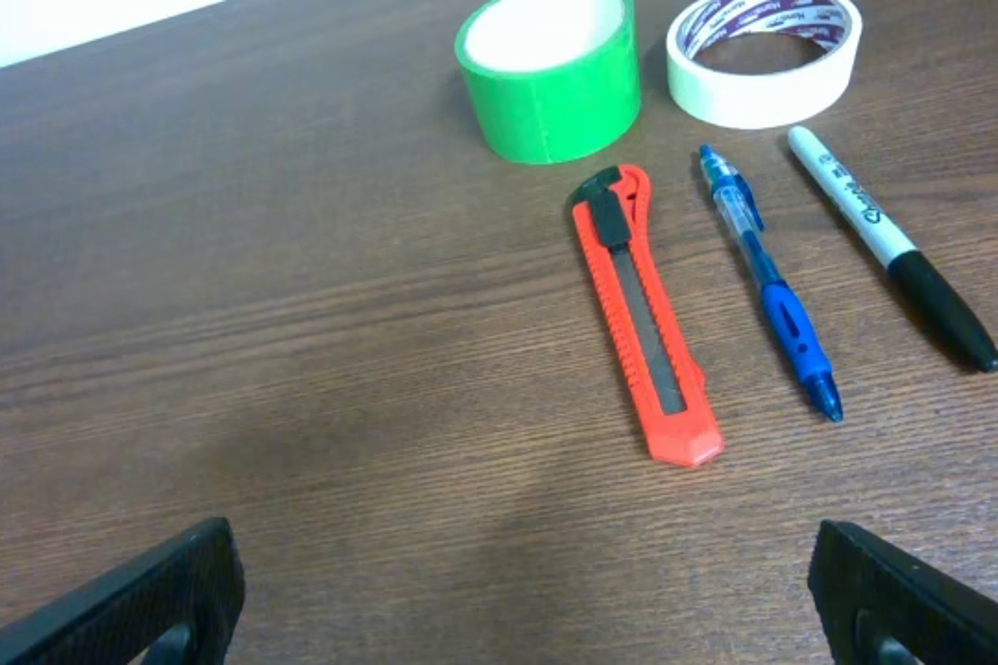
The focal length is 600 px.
If you cropped inward from the right edge of this photo, which would be cut off first, the white tape roll at (734, 100) or the green tape roll at (562, 89)?
=> the white tape roll
Counting the white tape roll at (734, 100) and the green tape roll at (562, 89), how many lie further right in the image than the green tape roll at (562, 89): one or none?
=> one
